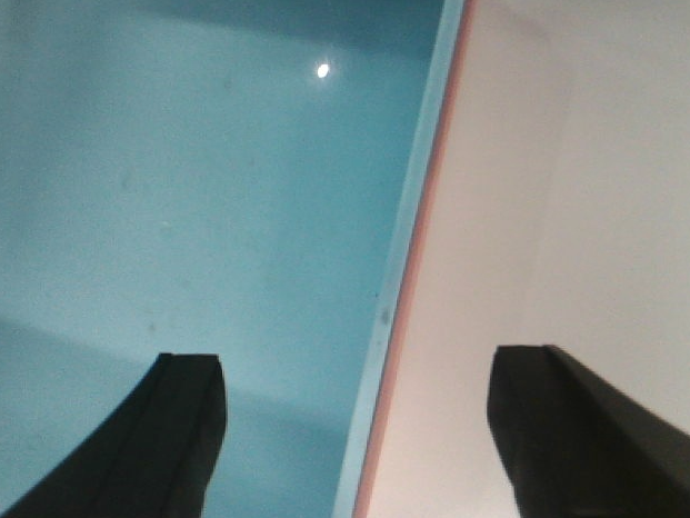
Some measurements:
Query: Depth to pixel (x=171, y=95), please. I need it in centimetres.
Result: 29.0 centimetres
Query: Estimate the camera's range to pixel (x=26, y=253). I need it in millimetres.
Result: 305 millimetres
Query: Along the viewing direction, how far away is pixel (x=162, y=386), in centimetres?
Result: 10.0 centimetres
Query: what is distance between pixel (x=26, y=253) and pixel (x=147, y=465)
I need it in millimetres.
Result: 270 millimetres
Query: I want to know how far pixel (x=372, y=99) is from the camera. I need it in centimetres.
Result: 26.9 centimetres
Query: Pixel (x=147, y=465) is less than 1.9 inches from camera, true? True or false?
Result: False
